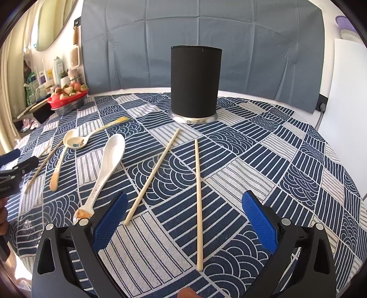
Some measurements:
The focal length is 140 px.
Q: Depth check: which is nearer the camera, the tall black utensil holder near (196, 83) or the grey padded panel near (201, 34)?
A: The tall black utensil holder.
Q: What distance is the blue patterned tablecloth near (287, 165) from the camera at?
A: 19 centimeters.
Q: Estimate depth: the point at (243, 134).
A: 26 centimeters.
Q: Does the gap between the lens and the point at (86, 141) exceed 40 centimeters? Yes or no?
A: No.
Q: Does the camera see the point at (160, 143) at a greater distance than the white spoon near (108, 165)? Yes or no?
A: Yes.
Q: Between the point at (267, 139) and the point at (123, 74), which is nearer the lens?
A: The point at (267, 139).
Q: Depth reading at the point at (287, 244)?
A: 4 centimeters.
